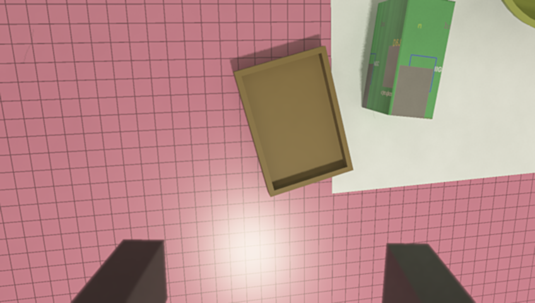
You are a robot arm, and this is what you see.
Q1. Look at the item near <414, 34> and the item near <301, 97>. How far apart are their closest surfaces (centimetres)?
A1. 2.1 cm

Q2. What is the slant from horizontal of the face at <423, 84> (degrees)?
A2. 0 degrees

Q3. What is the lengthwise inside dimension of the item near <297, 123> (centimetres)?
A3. 8.9 cm

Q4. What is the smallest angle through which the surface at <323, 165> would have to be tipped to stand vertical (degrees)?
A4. 90 degrees

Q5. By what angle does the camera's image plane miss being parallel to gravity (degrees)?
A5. 74 degrees

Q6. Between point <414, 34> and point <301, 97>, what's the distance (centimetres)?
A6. 8.8 cm

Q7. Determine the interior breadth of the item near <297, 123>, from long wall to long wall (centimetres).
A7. 6.0 cm

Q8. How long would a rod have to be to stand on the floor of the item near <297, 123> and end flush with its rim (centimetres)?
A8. 0.8 cm

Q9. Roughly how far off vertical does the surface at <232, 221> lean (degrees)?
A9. 90 degrees

